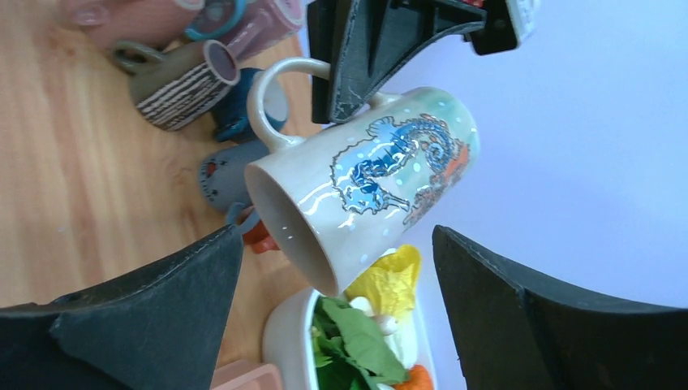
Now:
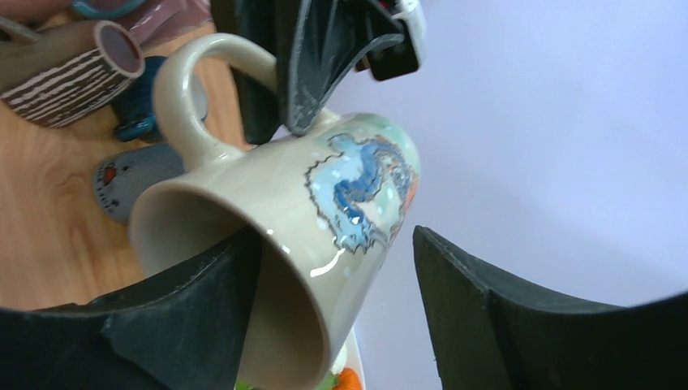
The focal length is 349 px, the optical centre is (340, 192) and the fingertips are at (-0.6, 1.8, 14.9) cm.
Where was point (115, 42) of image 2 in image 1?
[218, 56]
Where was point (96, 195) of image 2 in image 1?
[200, 186]
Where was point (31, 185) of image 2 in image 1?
[155, 176]
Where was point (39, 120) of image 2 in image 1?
[161, 124]
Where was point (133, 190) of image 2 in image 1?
[229, 182]
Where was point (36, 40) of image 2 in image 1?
[163, 59]
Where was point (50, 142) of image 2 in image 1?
[168, 142]
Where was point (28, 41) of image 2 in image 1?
[157, 61]
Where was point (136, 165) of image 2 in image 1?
[231, 160]
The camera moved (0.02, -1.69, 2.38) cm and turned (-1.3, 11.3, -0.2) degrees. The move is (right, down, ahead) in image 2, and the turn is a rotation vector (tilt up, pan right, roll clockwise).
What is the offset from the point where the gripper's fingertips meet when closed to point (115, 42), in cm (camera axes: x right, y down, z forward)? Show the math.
In image 1: (218, 56)
Lens distortion: small, but the parallax is too slight for a reliable depth
Depth by eye ≈ 25.3 cm
Right of the camera ≈ -16.5 cm
Down from the camera ≈ -11.0 cm
From the fingertips = (right, down, depth) - fingertips = (-16.5, -11.0, 25.3) - (-0.6, 1.8, 14.9) = (-15.9, -12.8, 10.4) cm
Between the fingers? no
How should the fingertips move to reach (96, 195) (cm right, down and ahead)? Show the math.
In image 1: (200, 186)
Lens distortion: small
With the camera's turn undone = (200, 186) rotated by (1.3, -11.3, 0.2) degrees = (112, 176)
Shift in y = 176 - 195 = -19 px
Pixels from centre = 176 - 192 = -16 px
Depth = (focal length * move down - pixels from centre * move ahead) / shift = (349 * (-1.69) - (-16) * 2.38) / (-19) = (-589.81 - (-38.08)) / (-19) = -551.73 / (-19) = 29.0 cm
Right of the camera ≈ -20.4 cm
Down from the camera ≈ 0.2 cm
From the fingertips = (right, down, depth) - fingertips = (-20.4, 0.2, 29.0) - (-0.6, 1.8, 14.9) = (-19.8, -1.6, 14.1) cm
Between the fingers? no
